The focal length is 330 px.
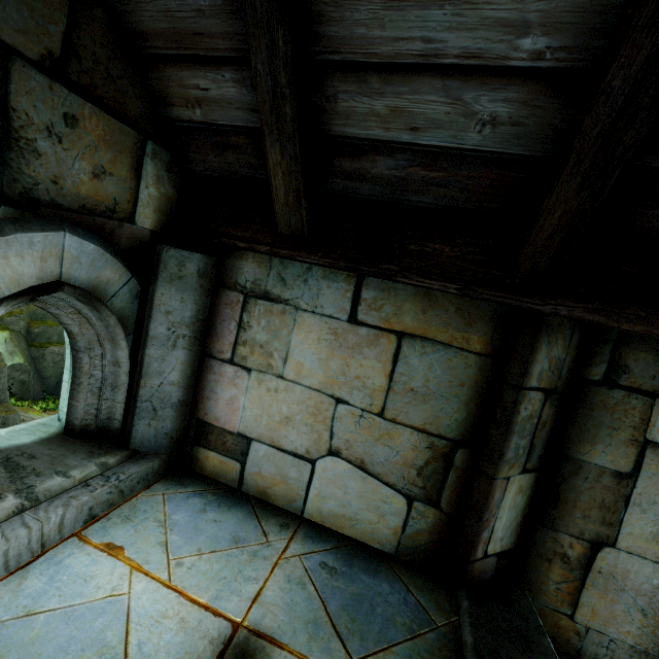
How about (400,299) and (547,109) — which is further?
(400,299)

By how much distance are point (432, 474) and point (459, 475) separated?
5.3 inches

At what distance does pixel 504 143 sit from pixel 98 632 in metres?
2.35

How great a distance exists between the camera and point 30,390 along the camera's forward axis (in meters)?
22.2

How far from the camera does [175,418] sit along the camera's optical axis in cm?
203

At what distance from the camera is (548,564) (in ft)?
6.09

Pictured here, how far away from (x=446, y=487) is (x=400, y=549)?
1.49ft

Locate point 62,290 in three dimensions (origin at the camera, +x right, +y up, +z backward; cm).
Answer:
(-119, 17, -147)

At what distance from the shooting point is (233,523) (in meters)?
1.80

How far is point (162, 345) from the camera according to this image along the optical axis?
1912 millimetres

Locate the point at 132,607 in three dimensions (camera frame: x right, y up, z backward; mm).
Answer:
(-759, -1068, -1269)

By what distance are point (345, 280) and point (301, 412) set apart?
32.1 inches

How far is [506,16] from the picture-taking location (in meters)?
1.05

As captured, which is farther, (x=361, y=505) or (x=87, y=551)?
(x=361, y=505)

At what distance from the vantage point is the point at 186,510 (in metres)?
1.82

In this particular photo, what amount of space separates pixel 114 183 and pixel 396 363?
1712 mm

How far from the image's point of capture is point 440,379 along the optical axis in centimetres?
173

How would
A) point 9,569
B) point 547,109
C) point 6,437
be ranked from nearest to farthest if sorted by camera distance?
point 547,109 < point 9,569 < point 6,437

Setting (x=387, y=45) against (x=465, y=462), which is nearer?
(x=387, y=45)

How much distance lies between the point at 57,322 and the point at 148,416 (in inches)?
1200

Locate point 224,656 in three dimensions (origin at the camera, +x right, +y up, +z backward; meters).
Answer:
(-0.37, -1.17, -1.18)

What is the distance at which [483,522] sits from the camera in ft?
5.42

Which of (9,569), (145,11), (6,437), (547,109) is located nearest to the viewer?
(547,109)
